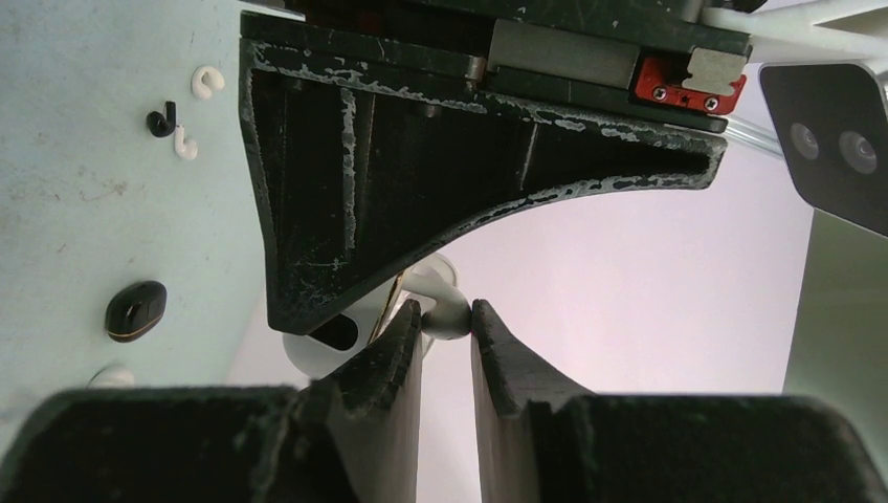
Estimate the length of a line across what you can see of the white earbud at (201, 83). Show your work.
True span: about 2.8 cm
Endpoints: (191, 91), (219, 71)
Apparent span = sqrt((219 - 191)^2 + (91 - 71)^2) = 34 px
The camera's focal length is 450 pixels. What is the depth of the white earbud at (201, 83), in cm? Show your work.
Depth = focal length * true span / apparent span = 450 * 2.8 / 34 = 37.1 cm
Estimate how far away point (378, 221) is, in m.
0.113
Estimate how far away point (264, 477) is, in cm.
3.1
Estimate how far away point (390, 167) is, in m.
0.106
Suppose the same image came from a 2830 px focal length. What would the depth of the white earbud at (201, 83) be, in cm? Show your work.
Depth = focal length * true span / apparent span = 2830 * 2.8 / 34 = 233.1 cm
